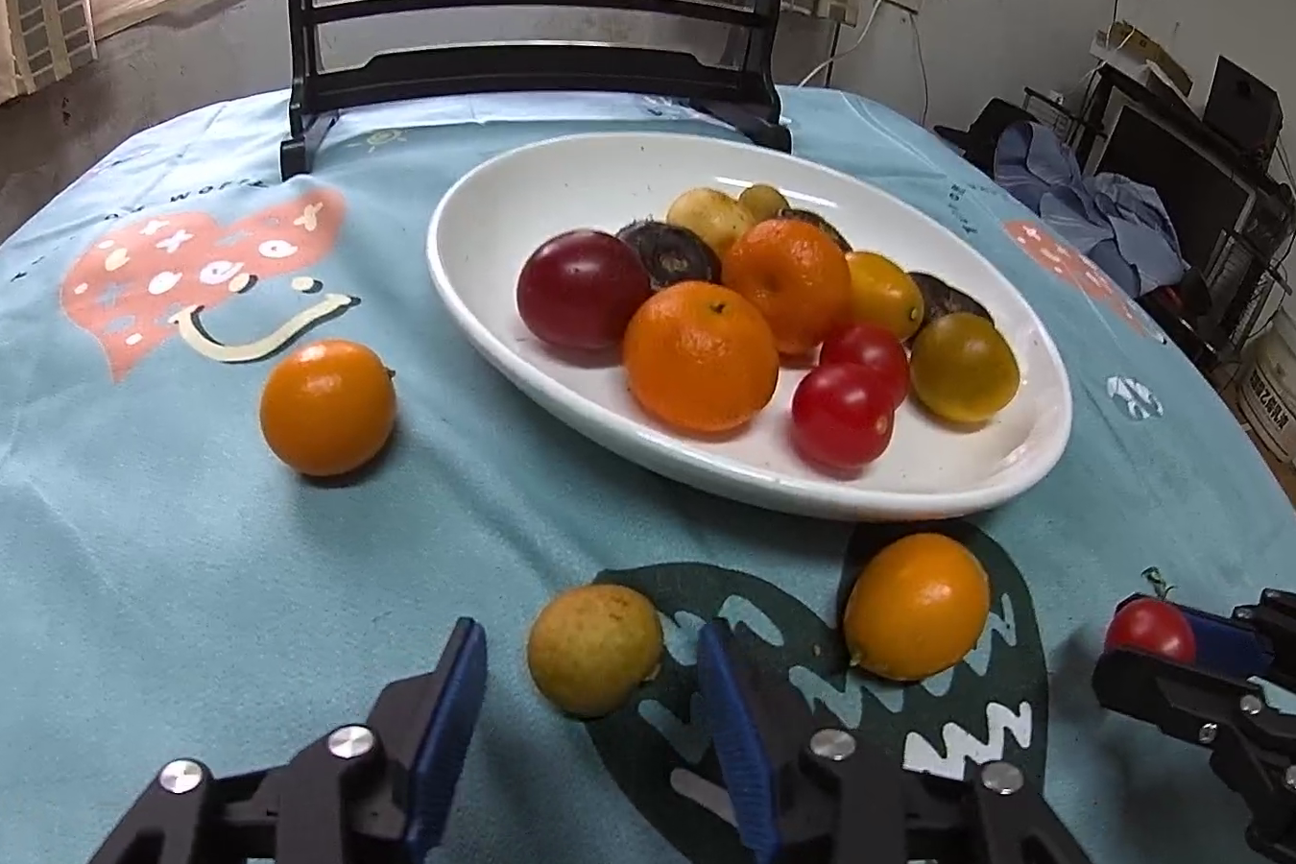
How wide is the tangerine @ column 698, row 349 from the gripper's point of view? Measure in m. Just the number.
0.041
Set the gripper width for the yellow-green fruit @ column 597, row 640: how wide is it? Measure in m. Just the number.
0.029
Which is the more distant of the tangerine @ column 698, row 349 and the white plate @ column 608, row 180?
white plate
